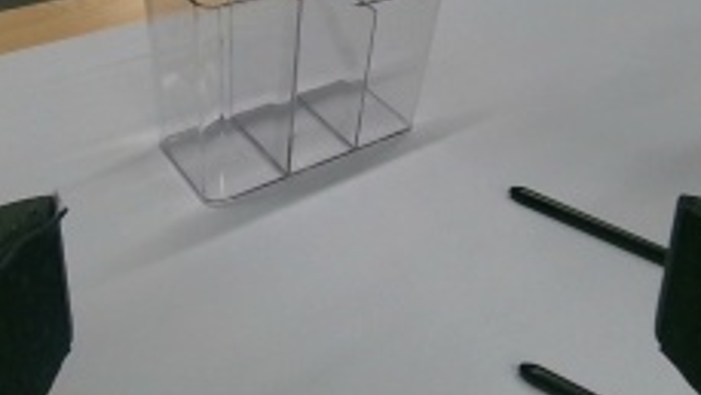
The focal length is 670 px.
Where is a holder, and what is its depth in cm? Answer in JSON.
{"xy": [298, 68], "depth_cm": 28.5}
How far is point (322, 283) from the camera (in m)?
0.28
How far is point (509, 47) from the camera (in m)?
0.44
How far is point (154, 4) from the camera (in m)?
0.28
